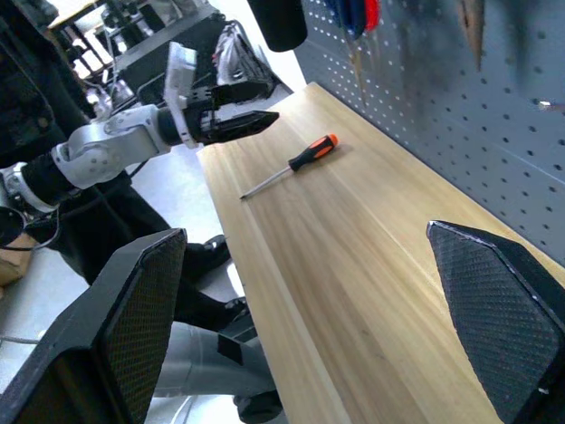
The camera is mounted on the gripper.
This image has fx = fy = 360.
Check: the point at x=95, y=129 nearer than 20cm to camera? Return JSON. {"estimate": false}
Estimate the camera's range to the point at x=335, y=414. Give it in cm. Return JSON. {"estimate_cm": 32.7}
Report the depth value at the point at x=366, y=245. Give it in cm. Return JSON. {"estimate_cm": 43.3}
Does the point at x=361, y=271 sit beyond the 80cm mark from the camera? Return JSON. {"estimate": false}
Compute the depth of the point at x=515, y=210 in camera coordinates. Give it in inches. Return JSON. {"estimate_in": 13.8}
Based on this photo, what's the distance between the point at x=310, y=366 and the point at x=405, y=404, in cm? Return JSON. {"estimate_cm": 9.7}
